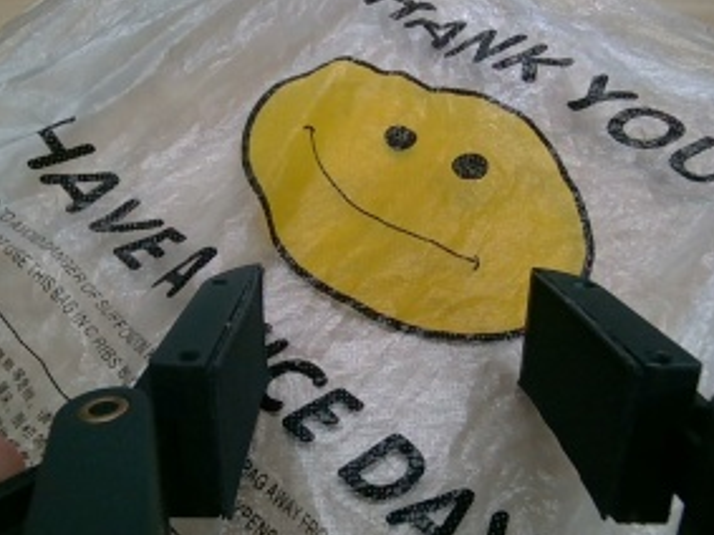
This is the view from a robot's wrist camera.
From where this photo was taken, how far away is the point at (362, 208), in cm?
13.3
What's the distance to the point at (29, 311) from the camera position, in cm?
10.0
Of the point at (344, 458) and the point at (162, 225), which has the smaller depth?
point at (344, 458)
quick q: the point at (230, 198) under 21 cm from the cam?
Yes
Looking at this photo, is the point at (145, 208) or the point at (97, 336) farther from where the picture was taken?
point at (145, 208)
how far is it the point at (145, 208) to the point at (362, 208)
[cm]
5.1
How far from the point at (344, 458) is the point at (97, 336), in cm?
4.9
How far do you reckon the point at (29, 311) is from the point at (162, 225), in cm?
3.4
